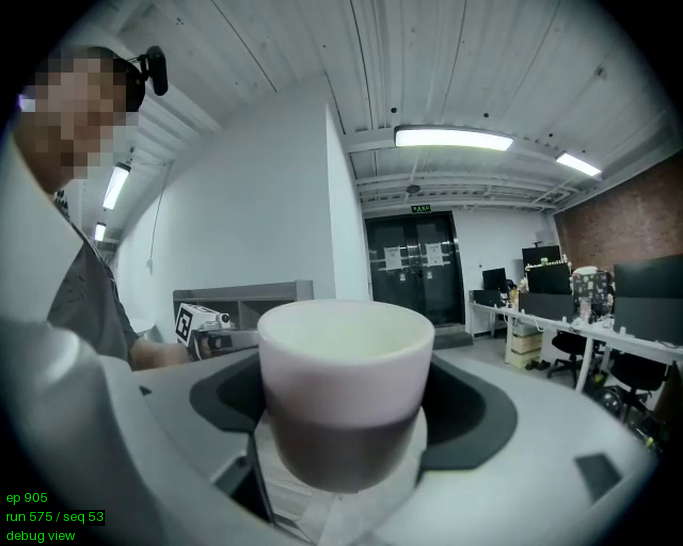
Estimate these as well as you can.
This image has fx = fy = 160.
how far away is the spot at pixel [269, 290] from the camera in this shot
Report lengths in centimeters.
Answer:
Roughly 64 cm.
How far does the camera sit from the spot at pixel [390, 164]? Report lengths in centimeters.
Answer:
The depth is 200 cm.
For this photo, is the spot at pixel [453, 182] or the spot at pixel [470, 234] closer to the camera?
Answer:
The spot at pixel [453, 182] is closer.
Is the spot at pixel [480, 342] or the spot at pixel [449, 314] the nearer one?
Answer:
The closer one is the spot at pixel [480, 342].
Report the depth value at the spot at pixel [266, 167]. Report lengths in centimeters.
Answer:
The camera is 76 cm from the spot at pixel [266, 167].
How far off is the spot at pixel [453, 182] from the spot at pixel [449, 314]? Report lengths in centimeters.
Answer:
Straight line: 251 cm.
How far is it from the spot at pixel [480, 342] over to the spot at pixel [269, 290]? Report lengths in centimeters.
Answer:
Around 366 cm.
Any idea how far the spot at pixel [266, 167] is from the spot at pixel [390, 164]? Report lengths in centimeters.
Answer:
190 cm or so.
